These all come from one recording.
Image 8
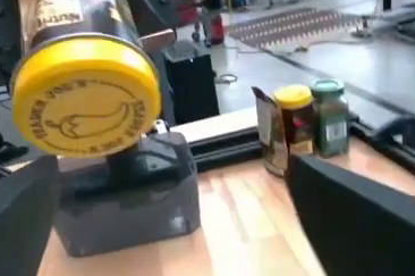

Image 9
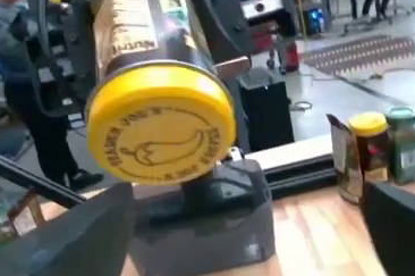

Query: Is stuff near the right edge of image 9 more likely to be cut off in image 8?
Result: no
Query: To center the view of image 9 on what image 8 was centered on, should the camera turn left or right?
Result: right
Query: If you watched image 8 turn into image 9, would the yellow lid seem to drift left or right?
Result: right
